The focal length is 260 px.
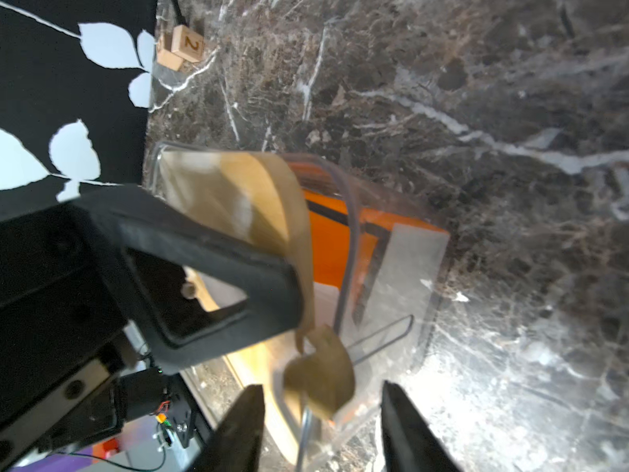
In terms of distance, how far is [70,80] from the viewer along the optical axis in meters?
0.500

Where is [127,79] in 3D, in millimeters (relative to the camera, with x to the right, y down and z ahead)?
(-383, -297, 555)

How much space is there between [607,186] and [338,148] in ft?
0.504

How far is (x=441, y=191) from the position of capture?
0.157m

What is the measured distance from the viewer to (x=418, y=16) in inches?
6.72

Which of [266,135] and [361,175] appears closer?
[361,175]

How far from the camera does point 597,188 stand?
11.4cm

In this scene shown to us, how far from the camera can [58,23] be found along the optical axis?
0.475m

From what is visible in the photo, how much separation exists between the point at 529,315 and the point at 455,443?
8.2 centimetres

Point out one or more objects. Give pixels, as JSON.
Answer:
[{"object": "bamboo lid", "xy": [240, 196]}, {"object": "orange tissue paper", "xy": [328, 246]}, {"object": "clear tissue box", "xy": [406, 266]}]

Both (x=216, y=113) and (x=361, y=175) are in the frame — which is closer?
(x=361, y=175)

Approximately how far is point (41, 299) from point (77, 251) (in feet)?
0.052

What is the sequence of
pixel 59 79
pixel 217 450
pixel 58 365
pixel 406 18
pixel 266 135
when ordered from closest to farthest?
pixel 217 450, pixel 58 365, pixel 406 18, pixel 266 135, pixel 59 79

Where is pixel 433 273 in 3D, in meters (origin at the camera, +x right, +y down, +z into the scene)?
(0.070, 0.021, 0.155)

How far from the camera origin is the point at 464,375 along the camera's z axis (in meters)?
0.146

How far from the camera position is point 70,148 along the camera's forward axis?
521mm

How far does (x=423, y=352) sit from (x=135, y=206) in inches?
6.49

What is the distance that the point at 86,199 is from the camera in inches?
3.30
